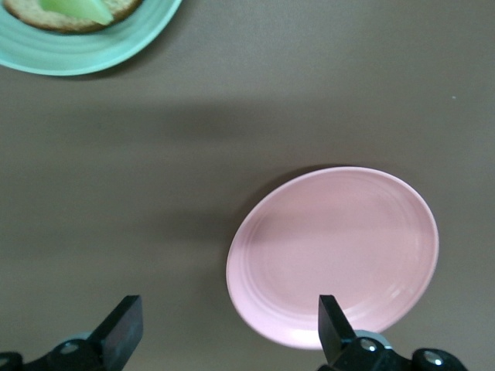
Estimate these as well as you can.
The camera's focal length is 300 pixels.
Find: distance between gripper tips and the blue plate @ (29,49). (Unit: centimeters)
21.4

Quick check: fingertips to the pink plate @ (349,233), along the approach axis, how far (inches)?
4.9

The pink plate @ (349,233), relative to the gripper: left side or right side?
right

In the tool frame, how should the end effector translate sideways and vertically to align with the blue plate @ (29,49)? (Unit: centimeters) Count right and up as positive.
(-14.0, 15.3)

